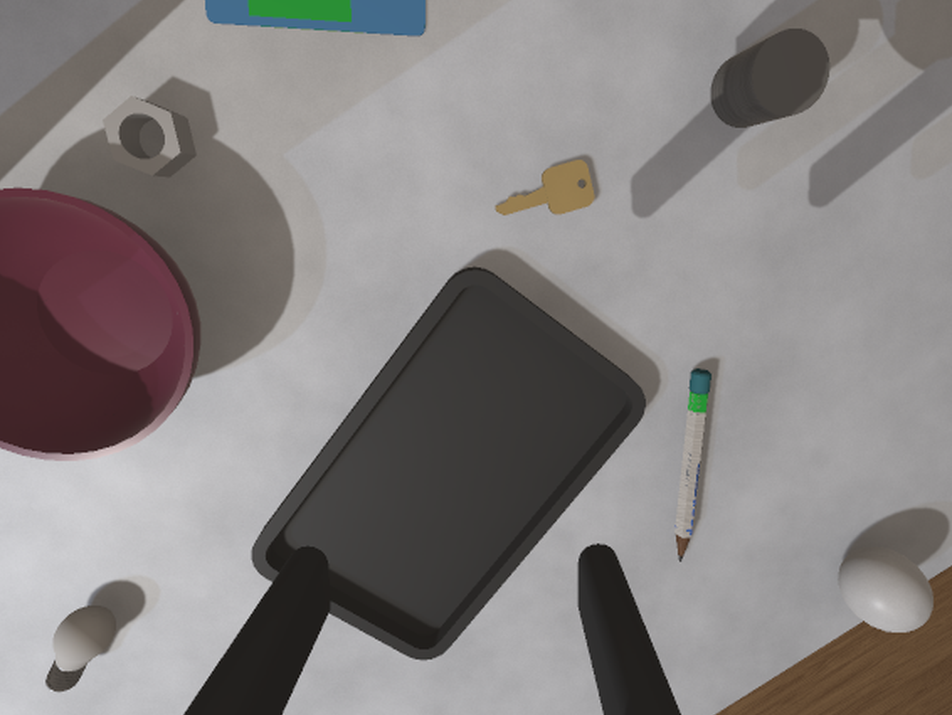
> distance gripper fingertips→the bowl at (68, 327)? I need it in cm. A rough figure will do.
21 centimeters.
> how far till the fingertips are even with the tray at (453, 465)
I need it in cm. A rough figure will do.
13 centimeters.
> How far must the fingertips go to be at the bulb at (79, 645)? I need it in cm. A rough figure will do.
23 centimeters.
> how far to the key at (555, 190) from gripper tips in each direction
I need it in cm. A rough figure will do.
4 centimeters to the right, 10 centimeters up, 12 centimeters forward.
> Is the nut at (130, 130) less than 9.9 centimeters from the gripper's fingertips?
Nope.
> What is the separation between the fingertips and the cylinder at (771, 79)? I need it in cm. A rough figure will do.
21 centimeters.
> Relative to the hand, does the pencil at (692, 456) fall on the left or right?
Right.
